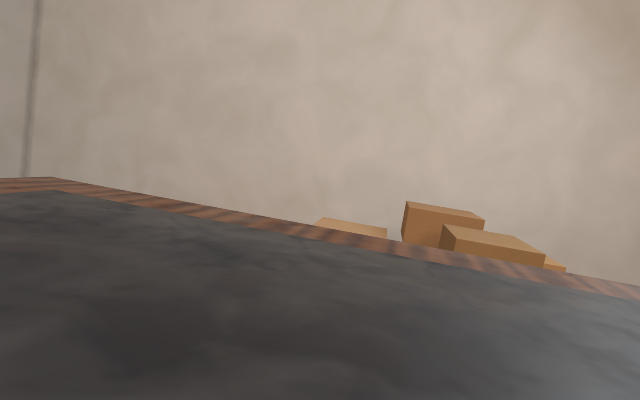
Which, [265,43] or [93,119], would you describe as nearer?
[265,43]

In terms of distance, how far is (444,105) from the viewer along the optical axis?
7.245ft

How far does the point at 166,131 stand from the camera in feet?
8.164

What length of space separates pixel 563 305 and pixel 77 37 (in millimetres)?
3023

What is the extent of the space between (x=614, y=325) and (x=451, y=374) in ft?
0.424

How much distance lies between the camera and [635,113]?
6.755ft

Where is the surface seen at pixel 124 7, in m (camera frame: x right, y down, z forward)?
(-1.176, -1.158, 2.469)

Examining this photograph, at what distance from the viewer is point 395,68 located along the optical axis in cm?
223.5

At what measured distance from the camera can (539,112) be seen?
2.132 metres

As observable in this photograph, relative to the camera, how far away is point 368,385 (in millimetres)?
112

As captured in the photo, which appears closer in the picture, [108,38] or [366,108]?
[366,108]

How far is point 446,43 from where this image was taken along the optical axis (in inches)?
85.87

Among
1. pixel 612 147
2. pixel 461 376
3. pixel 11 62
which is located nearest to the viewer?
pixel 461 376

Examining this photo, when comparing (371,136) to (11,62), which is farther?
(11,62)

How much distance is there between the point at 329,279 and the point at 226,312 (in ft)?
0.227

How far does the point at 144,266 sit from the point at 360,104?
219.7 cm

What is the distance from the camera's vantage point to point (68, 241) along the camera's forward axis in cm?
19.7

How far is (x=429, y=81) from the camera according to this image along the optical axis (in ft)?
7.254

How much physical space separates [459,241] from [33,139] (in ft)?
8.983

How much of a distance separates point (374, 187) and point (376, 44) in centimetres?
78.2

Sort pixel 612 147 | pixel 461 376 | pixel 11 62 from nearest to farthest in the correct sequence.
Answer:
pixel 461 376, pixel 612 147, pixel 11 62

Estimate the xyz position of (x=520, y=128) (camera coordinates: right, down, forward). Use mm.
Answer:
(1052, -375, 2154)

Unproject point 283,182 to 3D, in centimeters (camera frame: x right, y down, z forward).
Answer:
(-21.3, -10.2, 239.2)
